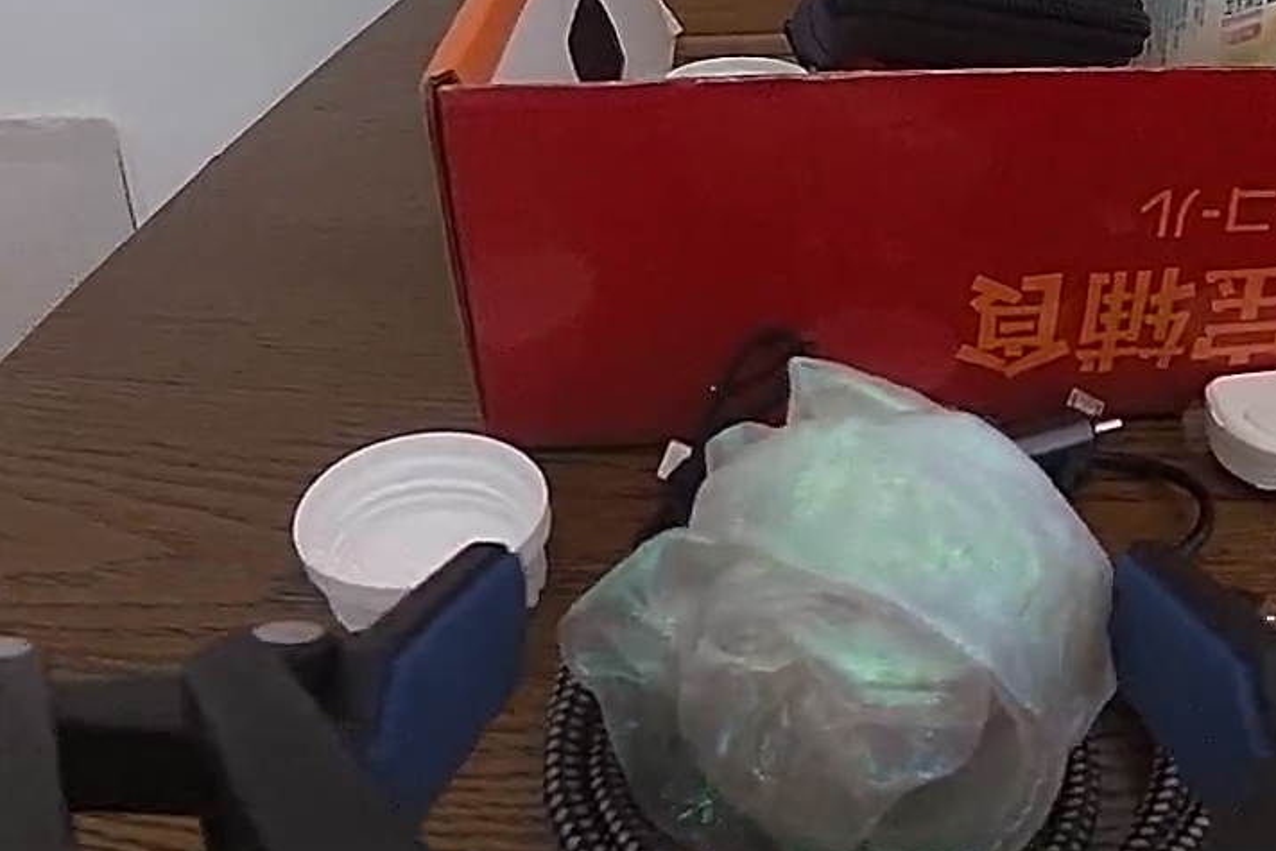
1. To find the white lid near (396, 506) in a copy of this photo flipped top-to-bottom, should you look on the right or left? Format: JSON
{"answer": "left"}
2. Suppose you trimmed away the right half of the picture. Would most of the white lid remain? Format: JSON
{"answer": "yes"}
